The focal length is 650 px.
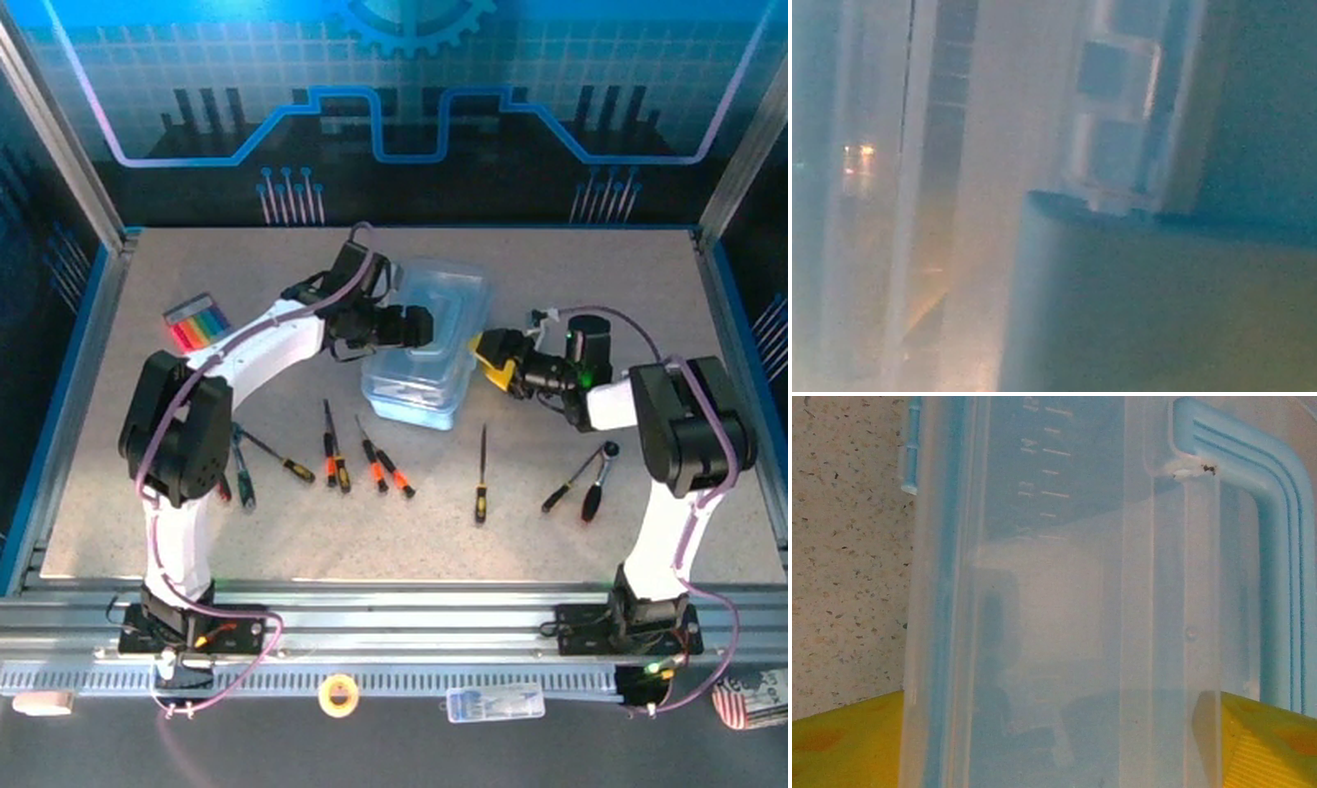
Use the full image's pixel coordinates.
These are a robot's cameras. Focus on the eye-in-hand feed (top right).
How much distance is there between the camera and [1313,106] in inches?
3.20

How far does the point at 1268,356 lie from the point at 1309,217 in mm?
20

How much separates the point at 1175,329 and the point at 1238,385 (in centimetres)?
1.3

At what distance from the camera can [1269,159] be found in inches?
3.24

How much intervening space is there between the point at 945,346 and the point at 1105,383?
0.035 m

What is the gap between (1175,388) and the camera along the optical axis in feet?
0.259

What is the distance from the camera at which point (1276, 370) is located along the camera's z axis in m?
0.081

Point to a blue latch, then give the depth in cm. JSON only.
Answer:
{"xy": [1171, 384], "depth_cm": 7.9}

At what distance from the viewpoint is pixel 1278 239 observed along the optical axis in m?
0.079

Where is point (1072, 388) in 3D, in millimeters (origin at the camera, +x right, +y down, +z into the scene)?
(2, 23, 78)

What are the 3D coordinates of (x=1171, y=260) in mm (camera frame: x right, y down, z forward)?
(14, 8, 74)

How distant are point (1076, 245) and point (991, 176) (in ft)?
0.084

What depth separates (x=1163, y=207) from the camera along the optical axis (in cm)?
7.8

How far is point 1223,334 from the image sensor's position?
7.8 centimetres

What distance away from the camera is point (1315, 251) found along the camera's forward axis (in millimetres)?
78
